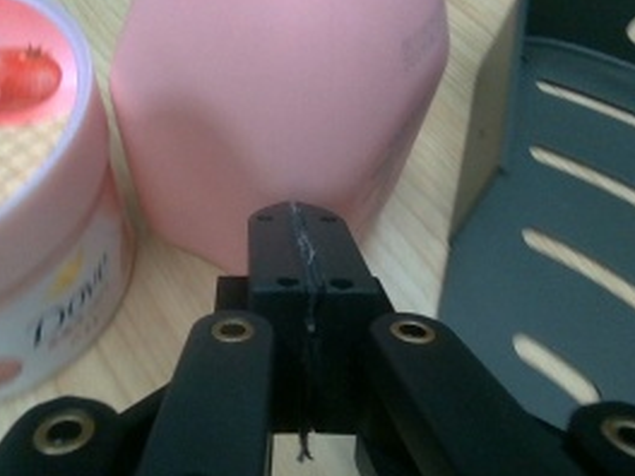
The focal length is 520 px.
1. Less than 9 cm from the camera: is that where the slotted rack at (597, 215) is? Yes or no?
no
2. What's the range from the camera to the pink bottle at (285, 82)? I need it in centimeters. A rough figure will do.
The depth is 9 cm.
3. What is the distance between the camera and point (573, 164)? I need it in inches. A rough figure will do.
It's about 8 in away.
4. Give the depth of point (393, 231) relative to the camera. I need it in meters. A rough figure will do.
I'd say 0.18 m.
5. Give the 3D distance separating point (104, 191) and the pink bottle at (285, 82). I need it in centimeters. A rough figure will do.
About 5 cm, straight-line.
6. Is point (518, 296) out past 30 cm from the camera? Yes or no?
no
